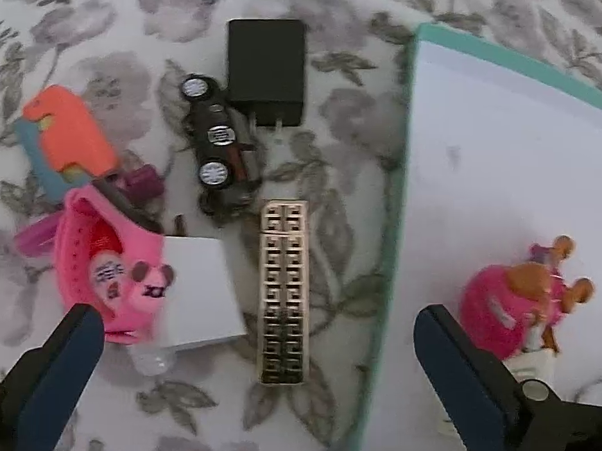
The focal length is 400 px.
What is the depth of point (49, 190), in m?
0.178
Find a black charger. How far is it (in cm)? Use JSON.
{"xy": [267, 71], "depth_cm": 18.5}
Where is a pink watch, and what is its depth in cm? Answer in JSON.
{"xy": [111, 270], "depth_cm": 16.0}
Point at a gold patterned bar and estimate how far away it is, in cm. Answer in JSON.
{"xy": [285, 289], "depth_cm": 16.1}
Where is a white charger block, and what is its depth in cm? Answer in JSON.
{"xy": [201, 294], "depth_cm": 14.7}
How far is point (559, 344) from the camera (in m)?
0.155
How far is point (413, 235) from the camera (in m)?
0.179
